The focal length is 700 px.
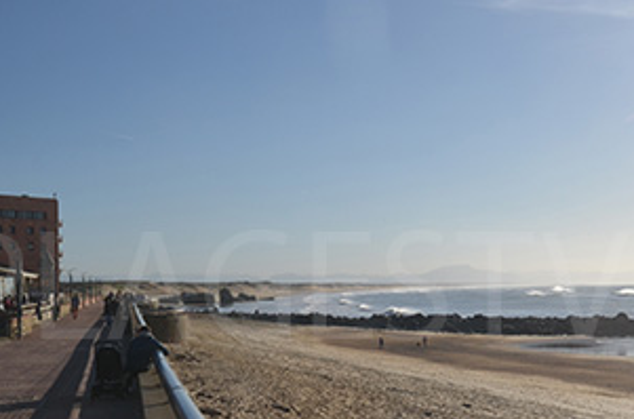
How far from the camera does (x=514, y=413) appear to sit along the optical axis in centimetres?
1562

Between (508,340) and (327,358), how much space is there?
26.4m

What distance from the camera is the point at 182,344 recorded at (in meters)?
23.6

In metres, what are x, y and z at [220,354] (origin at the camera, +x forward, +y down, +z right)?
(22.72, 4.84, -3.21)

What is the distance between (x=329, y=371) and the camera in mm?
22829

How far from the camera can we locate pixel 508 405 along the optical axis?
17018mm

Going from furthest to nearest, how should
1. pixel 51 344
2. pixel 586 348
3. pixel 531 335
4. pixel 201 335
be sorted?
pixel 531 335 → pixel 586 348 → pixel 201 335 → pixel 51 344

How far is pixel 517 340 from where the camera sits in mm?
52327

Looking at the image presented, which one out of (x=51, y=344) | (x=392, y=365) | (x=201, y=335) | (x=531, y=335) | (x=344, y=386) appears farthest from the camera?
(x=531, y=335)

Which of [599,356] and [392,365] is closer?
[392,365]

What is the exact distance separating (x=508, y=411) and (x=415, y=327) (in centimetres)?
4985

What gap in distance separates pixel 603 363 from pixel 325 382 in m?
21.8

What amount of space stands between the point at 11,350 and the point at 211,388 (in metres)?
9.81

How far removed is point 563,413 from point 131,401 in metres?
10.5

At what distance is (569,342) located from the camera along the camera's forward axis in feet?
166

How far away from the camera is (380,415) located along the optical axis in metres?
13.1

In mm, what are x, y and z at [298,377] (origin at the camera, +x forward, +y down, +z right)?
(18638, 4602, -519)

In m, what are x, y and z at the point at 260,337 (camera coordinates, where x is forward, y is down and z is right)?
(44.17, 8.31, -3.66)

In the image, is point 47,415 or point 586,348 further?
point 586,348

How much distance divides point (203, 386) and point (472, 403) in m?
6.89

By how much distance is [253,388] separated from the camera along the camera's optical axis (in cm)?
1423

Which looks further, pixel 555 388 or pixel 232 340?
pixel 232 340

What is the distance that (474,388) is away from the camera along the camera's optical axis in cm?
2087
